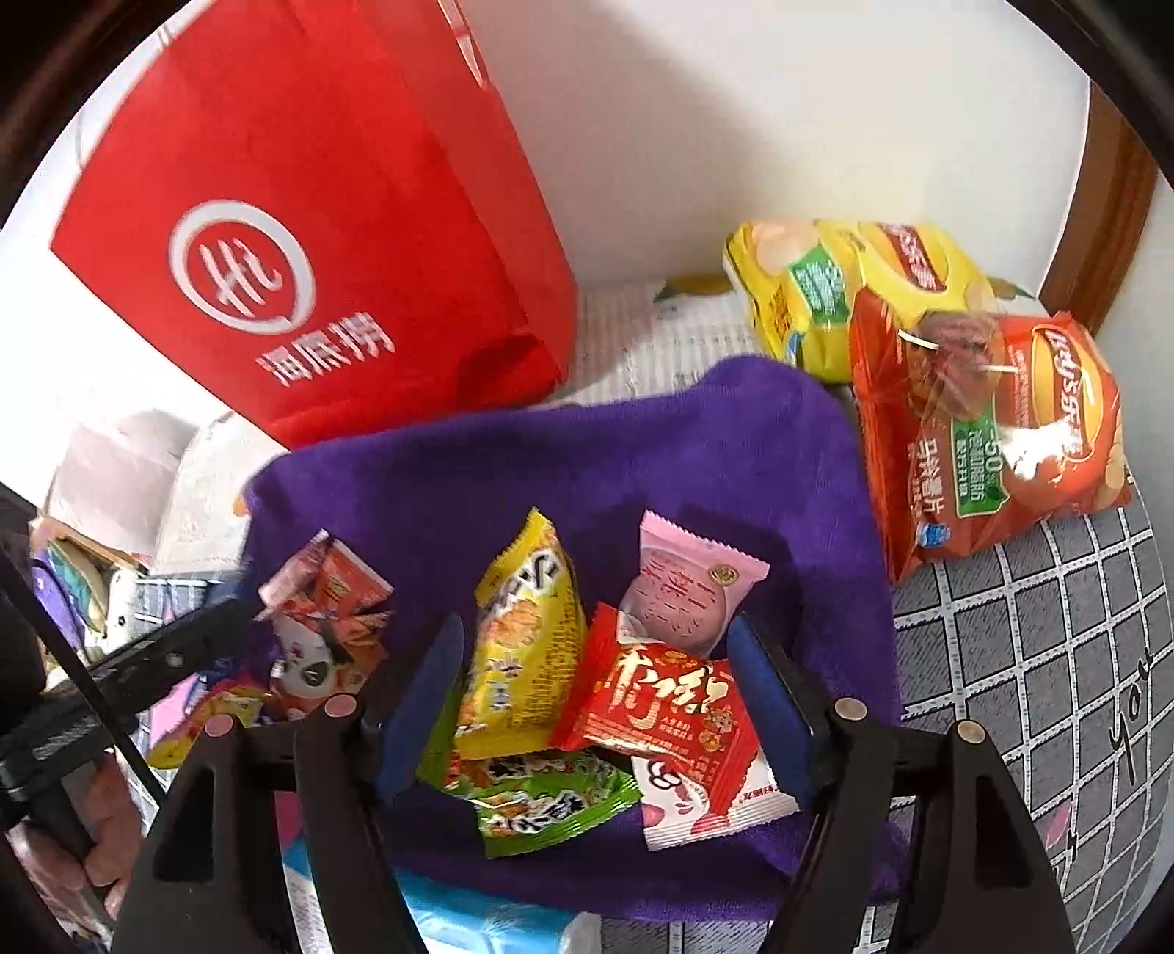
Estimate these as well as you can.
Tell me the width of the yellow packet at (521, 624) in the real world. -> My estimate is 3.8 centimetres.
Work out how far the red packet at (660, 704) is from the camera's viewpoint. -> 12.9 centimetres from the camera.
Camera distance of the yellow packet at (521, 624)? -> I'd estimate 14.8 centimetres.
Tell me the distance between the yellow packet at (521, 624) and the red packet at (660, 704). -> I get 5.3 centimetres.
